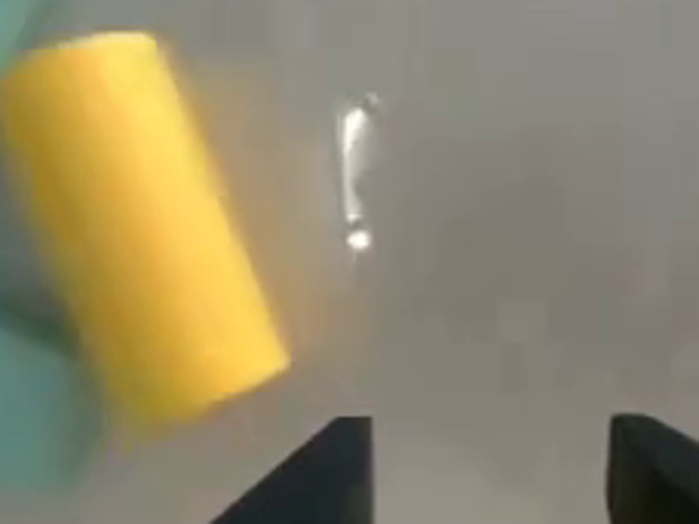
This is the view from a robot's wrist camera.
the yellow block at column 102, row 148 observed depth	16.4 centimeters
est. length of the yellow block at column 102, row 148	6.4 centimeters
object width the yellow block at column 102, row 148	3.1 centimeters
